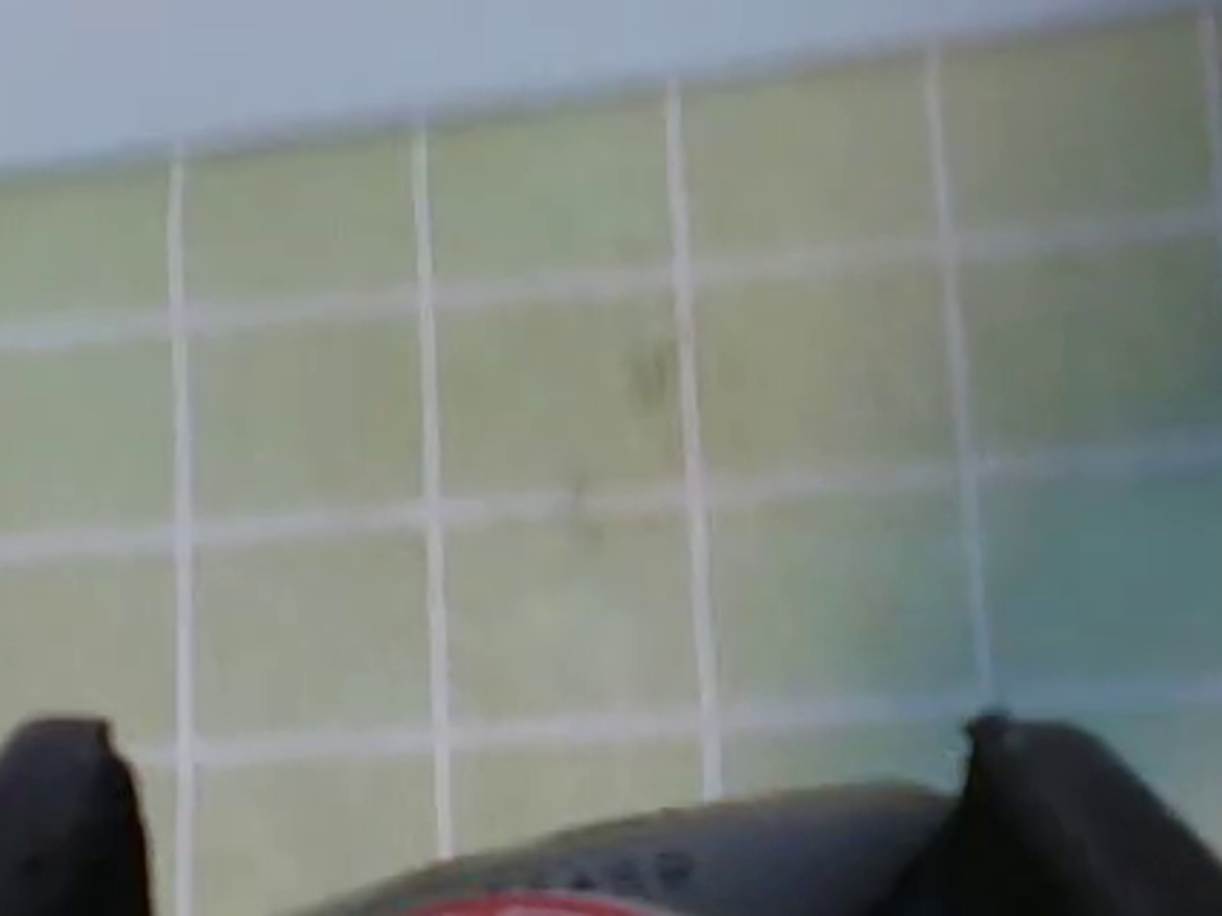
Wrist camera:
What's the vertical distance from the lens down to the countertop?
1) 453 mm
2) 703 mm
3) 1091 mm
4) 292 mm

1) 453 mm

